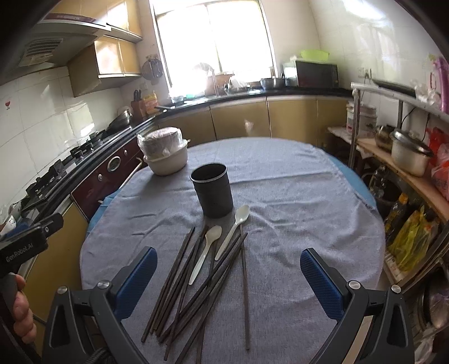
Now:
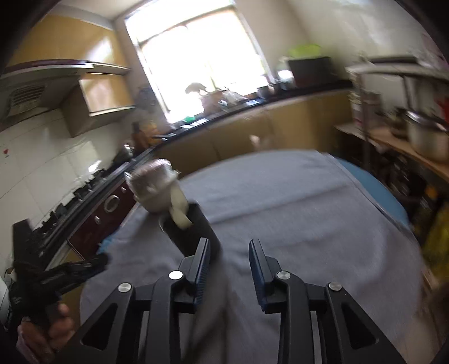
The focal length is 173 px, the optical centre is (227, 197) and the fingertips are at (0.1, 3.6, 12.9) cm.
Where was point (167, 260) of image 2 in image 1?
[182, 213]
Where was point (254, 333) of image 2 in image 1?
[265, 262]
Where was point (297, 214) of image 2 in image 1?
[292, 187]
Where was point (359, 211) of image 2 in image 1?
[341, 193]
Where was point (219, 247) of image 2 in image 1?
[232, 202]
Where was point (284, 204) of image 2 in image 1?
[282, 178]
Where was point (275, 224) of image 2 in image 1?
[274, 190]
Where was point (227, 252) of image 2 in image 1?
[237, 206]
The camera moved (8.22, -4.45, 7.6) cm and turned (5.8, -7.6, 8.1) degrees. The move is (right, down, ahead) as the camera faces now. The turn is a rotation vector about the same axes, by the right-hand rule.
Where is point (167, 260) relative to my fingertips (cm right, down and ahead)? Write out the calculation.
Same point in image 1: (182, 213)
Lens distortion: too large to triangulate
Depth by eye: about 34.2 cm
Right of the camera: about -12.9 cm
Down from the camera: about 13.8 cm
From the fingertips = (right, down, depth) - fingertips = (-12.9, 13.8, 34.2) - (0.1, 3.6, 12.9) = (-13.0, 10.2, 21.3) cm
Between the fingers? no
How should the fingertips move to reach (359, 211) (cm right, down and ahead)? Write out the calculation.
Same point in image 1: (341, 193)
Lens distortion: too large to triangulate
Depth by eye: about 24.6 cm
Right of the camera: about 24.1 cm
Down from the camera: about 2.6 cm
From the fingertips = (right, down, depth) - fingertips = (24.1, 2.6, 24.6) - (0.1, 3.6, 12.9) = (24.0, -1.0, 11.7) cm
Between the fingers? no
